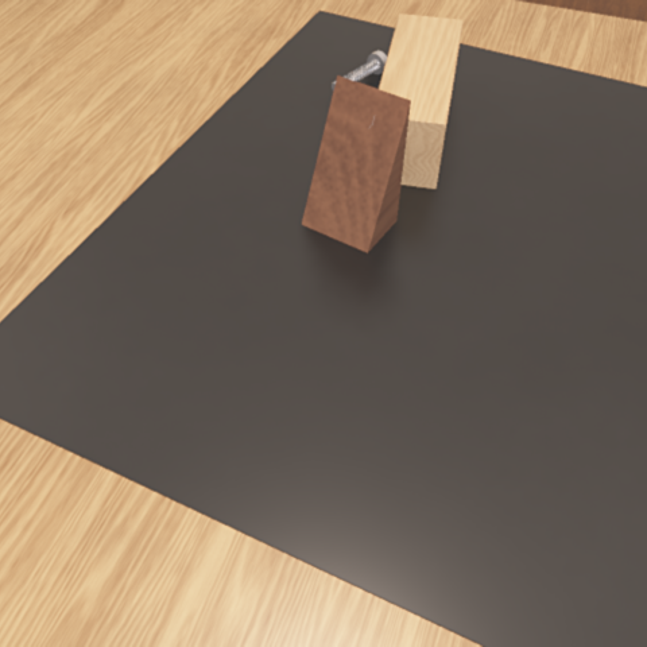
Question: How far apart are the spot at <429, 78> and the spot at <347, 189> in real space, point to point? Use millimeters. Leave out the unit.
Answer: 100

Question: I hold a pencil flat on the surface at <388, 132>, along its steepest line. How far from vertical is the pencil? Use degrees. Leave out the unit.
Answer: 23

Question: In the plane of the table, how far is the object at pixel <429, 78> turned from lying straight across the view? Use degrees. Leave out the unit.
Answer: 79

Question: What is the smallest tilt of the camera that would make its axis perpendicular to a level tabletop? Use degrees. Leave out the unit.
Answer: 43

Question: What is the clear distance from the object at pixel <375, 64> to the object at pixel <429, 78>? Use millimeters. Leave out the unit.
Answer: 4

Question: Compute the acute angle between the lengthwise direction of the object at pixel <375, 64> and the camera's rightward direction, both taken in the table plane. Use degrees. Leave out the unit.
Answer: 48

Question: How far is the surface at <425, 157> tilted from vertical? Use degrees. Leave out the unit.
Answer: 0

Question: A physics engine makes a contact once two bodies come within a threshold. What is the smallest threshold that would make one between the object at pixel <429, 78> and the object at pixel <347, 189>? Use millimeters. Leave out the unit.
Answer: 23

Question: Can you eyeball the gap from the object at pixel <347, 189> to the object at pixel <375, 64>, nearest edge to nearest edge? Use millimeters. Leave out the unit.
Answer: 105

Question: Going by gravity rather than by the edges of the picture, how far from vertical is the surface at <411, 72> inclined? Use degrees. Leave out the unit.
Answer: 90

